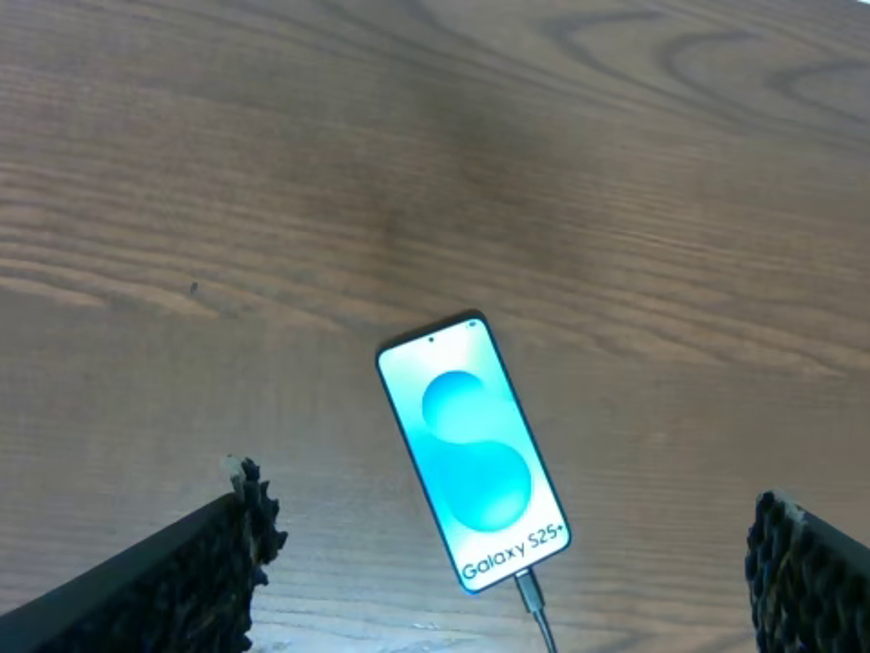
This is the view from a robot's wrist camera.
required lateral move for the smartphone:
Left.
gripper approach distance the smartphone:
0.223 m.
